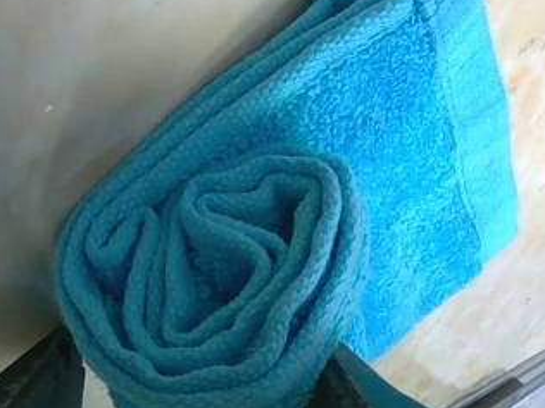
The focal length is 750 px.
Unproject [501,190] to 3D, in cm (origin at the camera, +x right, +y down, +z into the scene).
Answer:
(6.0, -0.3, 20.7)

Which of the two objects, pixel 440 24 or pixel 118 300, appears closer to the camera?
pixel 118 300

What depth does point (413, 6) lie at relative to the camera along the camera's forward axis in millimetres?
138

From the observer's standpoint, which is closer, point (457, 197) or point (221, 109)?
point (221, 109)

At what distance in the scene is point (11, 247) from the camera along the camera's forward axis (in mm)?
119

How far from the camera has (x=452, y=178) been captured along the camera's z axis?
0.18 metres

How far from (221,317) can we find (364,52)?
5.4cm

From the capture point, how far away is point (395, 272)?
191 mm

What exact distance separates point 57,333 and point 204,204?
0.04 m

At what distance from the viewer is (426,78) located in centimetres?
15.2

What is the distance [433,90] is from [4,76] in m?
0.09

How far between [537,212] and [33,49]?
306 millimetres

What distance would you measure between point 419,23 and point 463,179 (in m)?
0.06

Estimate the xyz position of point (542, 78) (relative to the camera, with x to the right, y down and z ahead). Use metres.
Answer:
(0.087, -0.041, 0.259)

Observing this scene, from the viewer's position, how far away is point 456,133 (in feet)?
0.57

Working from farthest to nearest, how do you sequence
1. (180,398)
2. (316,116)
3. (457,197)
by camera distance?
(457,197) > (316,116) > (180,398)

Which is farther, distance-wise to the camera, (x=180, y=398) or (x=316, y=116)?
(x=316, y=116)

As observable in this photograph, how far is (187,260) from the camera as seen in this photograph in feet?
0.41

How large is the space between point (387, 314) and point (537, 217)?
192 millimetres

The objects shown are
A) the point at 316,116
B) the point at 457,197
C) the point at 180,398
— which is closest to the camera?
the point at 180,398

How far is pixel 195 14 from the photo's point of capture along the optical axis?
0.12m

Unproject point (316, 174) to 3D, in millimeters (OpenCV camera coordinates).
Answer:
(7, -5, 128)

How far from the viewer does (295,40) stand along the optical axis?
0.13m
